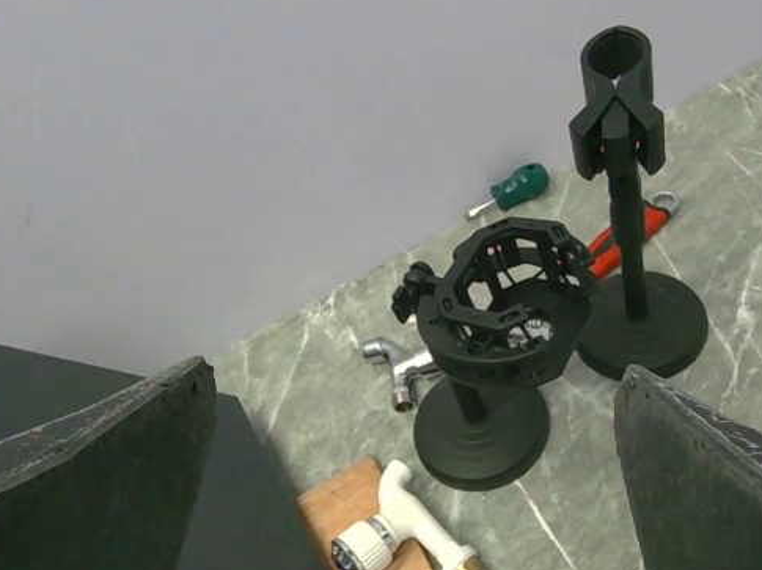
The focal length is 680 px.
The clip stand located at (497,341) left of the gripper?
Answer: Nope.
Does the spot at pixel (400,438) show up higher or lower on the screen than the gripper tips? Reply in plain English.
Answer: The spot at pixel (400,438) is lower in the photo.
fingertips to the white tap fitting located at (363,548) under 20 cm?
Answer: Nope.
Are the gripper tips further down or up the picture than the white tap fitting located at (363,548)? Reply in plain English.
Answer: The gripper tips are further up in the picture.
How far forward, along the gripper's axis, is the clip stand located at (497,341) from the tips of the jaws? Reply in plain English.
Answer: In the gripper's forward direction, the gap from the tips to the clip stand located at (497,341) measures 12.4 cm.
